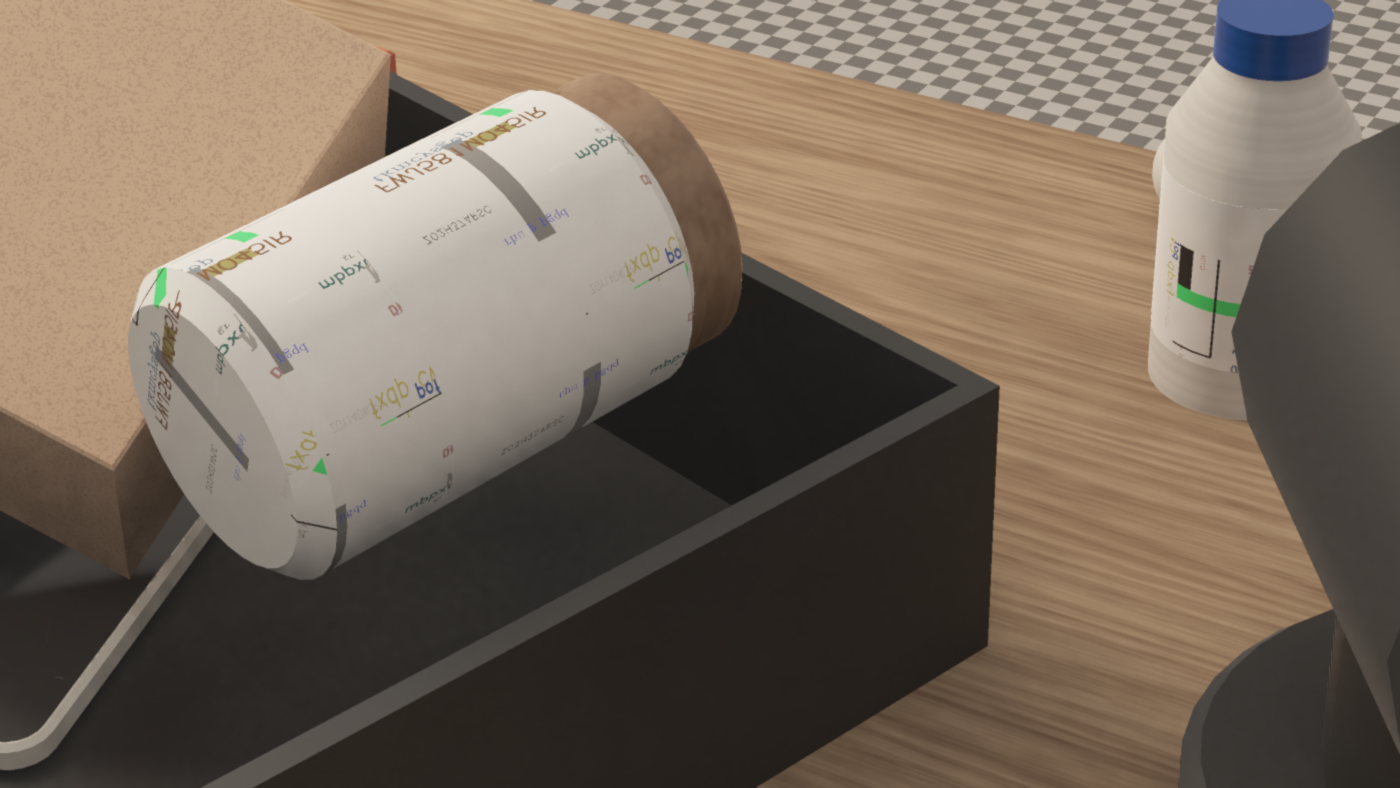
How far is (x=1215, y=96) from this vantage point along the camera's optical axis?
0.76 meters

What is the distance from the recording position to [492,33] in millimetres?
1011

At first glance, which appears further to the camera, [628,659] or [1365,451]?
[628,659]

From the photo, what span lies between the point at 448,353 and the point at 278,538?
5.5 centimetres

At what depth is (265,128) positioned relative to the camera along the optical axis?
0.69 m

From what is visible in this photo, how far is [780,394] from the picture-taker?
0.72 m

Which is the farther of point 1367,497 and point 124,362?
point 124,362

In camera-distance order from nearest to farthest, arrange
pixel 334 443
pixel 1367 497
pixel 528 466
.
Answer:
pixel 1367 497
pixel 334 443
pixel 528 466

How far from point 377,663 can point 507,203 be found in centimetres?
13.0

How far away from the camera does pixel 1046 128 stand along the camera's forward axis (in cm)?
94.2

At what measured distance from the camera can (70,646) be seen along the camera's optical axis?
69.4 centimetres

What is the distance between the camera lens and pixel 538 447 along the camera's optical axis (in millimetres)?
655

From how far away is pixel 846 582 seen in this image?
2.151ft

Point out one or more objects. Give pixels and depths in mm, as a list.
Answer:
- jar [432,319]: 618 mm

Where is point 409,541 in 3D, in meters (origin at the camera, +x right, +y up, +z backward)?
(-0.075, -0.038, -0.743)

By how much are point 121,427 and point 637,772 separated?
143mm

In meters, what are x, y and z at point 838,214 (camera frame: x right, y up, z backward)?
(0.043, 0.056, -0.895)

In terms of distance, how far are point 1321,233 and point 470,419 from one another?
18.4 centimetres
